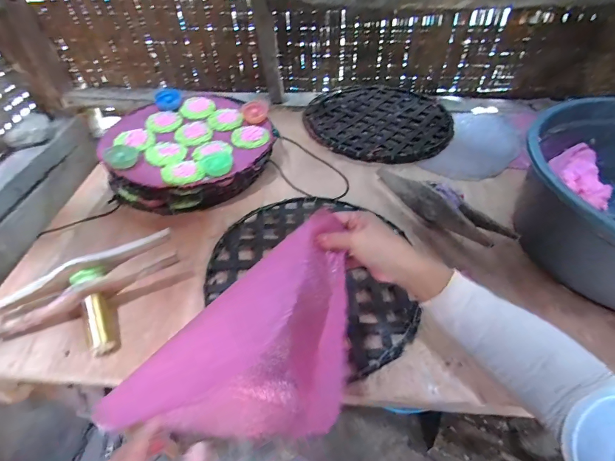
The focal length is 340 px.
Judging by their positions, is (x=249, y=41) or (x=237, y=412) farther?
(x=249, y=41)

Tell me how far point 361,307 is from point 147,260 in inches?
14.63

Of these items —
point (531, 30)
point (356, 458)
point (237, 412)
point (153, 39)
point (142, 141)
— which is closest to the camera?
point (237, 412)

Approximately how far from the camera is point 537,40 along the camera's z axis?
3.041 feet

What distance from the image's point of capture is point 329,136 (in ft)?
2.728

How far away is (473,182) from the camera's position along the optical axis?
0.736m

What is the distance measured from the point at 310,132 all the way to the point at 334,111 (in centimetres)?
13.1

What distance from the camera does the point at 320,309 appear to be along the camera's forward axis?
1.376ft

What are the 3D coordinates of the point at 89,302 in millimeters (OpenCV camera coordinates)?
(-319, 105, 495)

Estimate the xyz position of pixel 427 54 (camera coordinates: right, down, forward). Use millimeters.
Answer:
(342, -502, 963)

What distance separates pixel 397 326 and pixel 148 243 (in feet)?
1.326

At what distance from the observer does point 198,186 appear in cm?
63.8

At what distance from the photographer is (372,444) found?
1.201 meters

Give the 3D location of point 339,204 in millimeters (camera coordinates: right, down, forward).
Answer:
(64, -52, 677)

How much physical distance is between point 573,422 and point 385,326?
0.830ft

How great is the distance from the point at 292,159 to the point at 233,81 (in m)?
0.475

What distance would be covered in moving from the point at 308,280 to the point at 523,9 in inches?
35.78

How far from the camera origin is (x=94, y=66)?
1.075m

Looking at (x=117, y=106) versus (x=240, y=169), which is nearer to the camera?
(x=240, y=169)

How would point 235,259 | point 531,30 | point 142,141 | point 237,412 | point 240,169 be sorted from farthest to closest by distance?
point 531,30, point 142,141, point 240,169, point 235,259, point 237,412

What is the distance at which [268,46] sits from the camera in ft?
3.046

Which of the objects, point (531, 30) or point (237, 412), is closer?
point (237, 412)

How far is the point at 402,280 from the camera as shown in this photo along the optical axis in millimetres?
376
